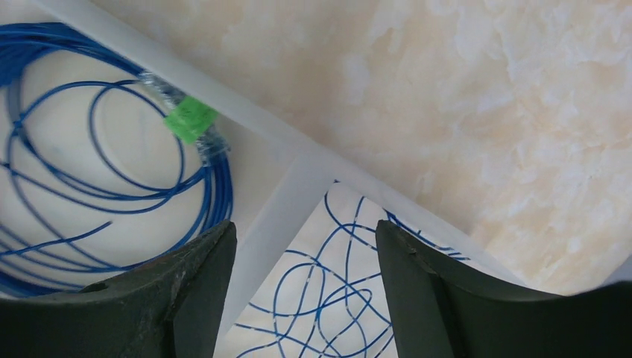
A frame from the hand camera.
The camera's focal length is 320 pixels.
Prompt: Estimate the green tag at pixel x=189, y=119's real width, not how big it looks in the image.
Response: 19 mm

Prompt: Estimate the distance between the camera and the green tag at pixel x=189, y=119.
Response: 143 mm

